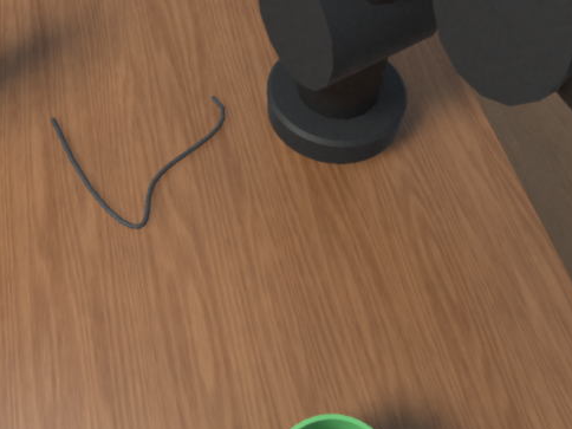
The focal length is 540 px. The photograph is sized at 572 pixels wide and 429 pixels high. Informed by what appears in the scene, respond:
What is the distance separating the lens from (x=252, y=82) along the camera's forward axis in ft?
1.900

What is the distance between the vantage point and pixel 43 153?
0.526 meters

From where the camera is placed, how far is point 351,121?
512mm

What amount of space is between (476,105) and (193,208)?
32.0 cm

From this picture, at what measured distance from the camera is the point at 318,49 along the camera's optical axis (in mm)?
413

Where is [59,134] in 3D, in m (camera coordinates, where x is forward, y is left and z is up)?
(0.532, 0.211, 0.075)

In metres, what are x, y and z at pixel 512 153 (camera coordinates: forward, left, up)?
(1.393, -0.603, 0.164)

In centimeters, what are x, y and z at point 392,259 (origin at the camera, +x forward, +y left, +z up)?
(47.8, -9.7, -4.0)

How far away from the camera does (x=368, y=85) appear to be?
0.481 metres

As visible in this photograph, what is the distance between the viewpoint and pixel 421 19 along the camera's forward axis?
42.8cm

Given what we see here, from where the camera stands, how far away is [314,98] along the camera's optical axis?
501mm

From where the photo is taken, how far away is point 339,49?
0.400m

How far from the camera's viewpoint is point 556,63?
283 millimetres
